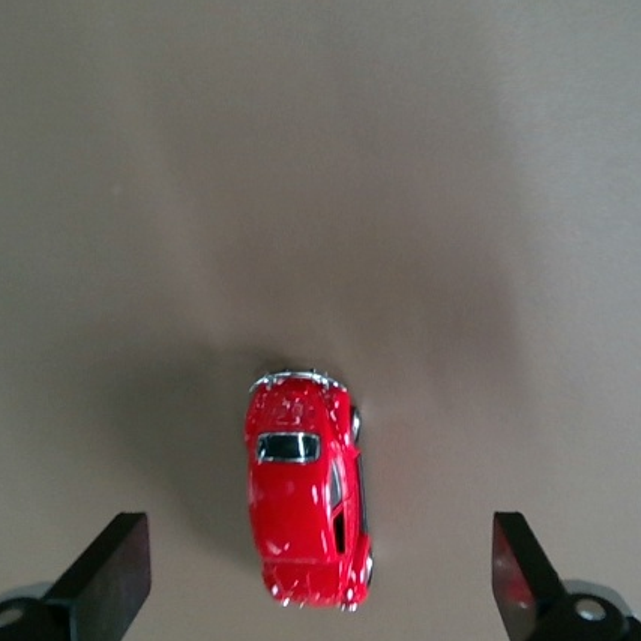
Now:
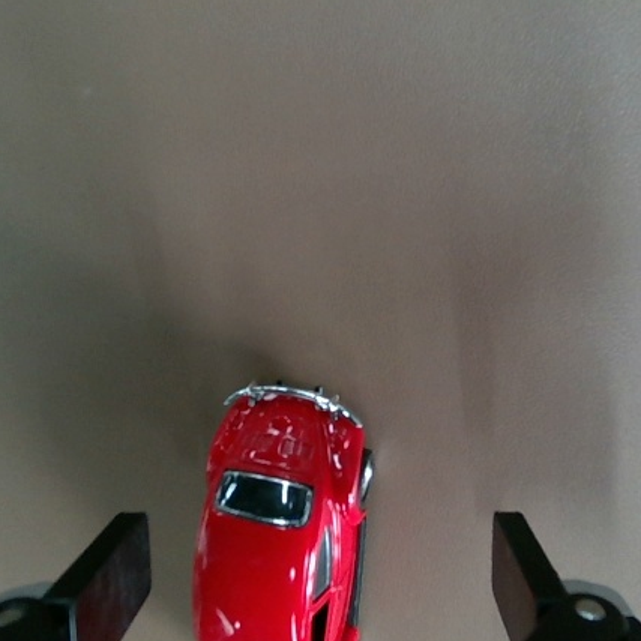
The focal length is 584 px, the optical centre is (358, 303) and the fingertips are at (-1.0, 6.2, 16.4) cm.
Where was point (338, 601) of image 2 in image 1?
[349, 510]
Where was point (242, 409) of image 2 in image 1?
[262, 392]
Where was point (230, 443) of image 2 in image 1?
[259, 416]
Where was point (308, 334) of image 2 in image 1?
[300, 330]
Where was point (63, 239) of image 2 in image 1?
[113, 290]
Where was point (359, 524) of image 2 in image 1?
[356, 457]
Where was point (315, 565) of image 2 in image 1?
[329, 487]
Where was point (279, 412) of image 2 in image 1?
[289, 389]
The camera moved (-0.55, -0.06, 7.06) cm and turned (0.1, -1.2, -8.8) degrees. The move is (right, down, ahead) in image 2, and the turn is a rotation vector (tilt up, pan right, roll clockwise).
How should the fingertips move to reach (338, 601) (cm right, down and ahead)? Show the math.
In image 1: (349, 510)
Lens distortion: small
Corrected for the turn = (349, 510) rotated by (-0.1, 1.2, 8.8) degrees = (330, 508)
Parallax in y = 508 - 601 = -93 px
Pixels from centre = 508 - 303 = 205 px
Depth = (focal length * move down - pixels from centre * move ahead) / parallax = (584 * (-0.06) - 205 * 7.06) / (-93) = (-35.04 - 1447.3) / (-93) = -1482.34 / (-93) = 15.9 cm
Right of the camera = (x - centre x) * depth / focal length = (338 - 358) * 15.9 / 584 = -0.5 cm
Down from the camera = (y - centre y) * depth / focal length = (601 - 303) * 15.9 / 584 = 8.1 cm
From the fingertips = (right, down, depth) - fingertips = (-0.5, 8.1, 15.9) - (-1.0, 6.2, 16.4) = (0.5, 1.9, -0.5) cm
Between the fingers? no
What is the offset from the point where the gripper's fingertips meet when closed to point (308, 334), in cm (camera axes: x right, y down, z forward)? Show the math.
In image 1: (300, 330)
Lens distortion: small
Corrected for the turn = (300, 330) rotated by (-0.1, 1.2, 8.8) degrees = (309, 323)
Parallax in y = 323 - 334 = -11 px
Pixels from centre = 323 - 303 = 20 px
Depth = (focal length * move down - pixels from centre * move ahead) / parallax = (584 * (-0.06) - 20 * 7.06) / (-11) = (-35.04 - 141.2) / (-11) = -176.24 / (-11) = 16.0 cm
Right of the camera = (x - centre x) * depth / focal length = (308 - 358) * 16.0 / 584 = -1.4 cm
Down from the camera = (y - centre y) * depth / focal length = (334 - 303) * 16.0 / 584 = 0.8 cm
From the fingertips = (right, down, depth) - fingertips = (-1.4, 0.8, 16.0) - (-1.0, 6.2, 16.4) = (-0.4, -5.4, -0.4) cm
Between the fingers? no
